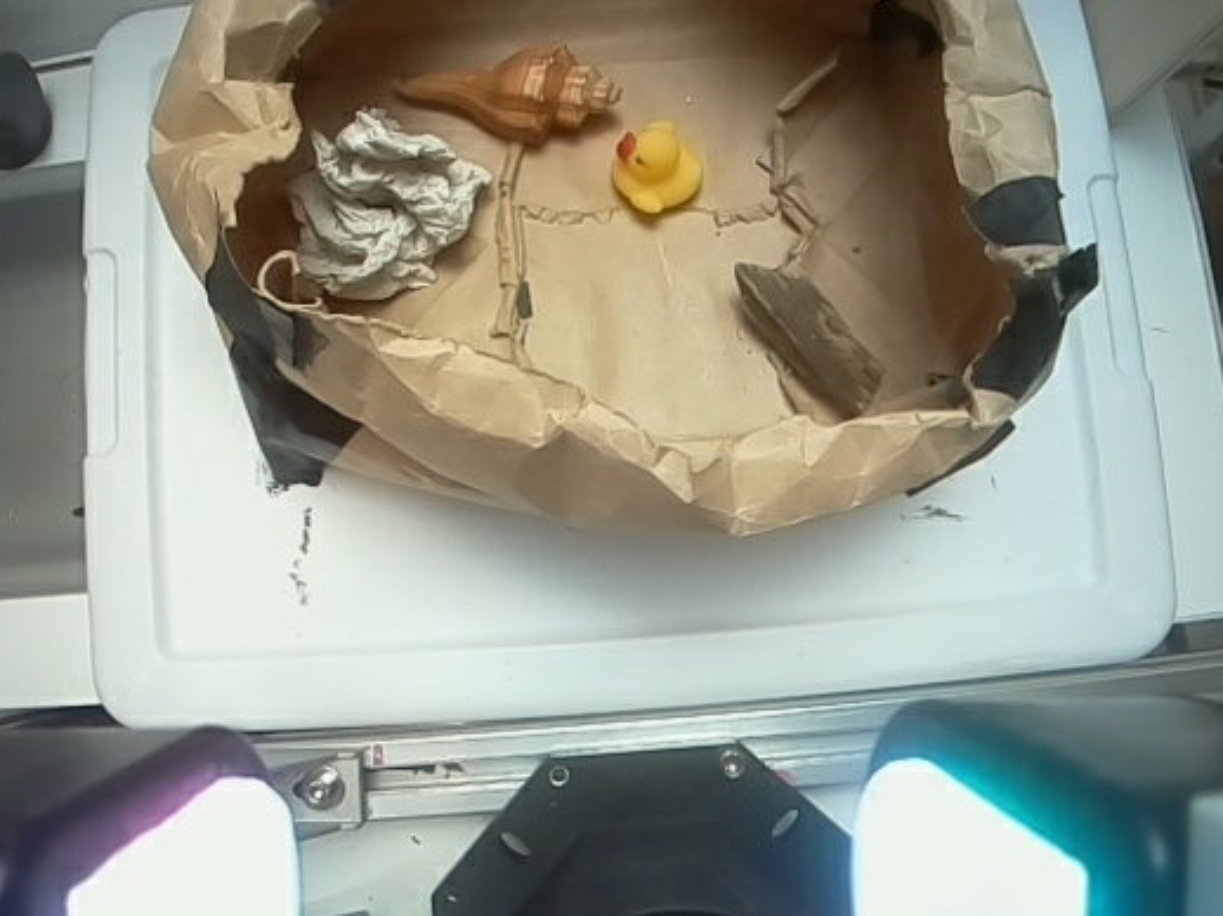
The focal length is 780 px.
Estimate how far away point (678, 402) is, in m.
0.287
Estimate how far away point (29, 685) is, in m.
0.320
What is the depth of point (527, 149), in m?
0.301
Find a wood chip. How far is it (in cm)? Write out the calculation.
Location: (811, 341)
Endpoints: (745, 262), (870, 401)
Apparent size = √((870 - 745)² + (401 - 262)²) = 187 px
True size ≈ 6.7 cm
Distance = focal length × true size / apparent size = 780 × 6.7 / 187 = 27.9 cm
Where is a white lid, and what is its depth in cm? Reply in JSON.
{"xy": [615, 584], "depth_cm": 29.9}
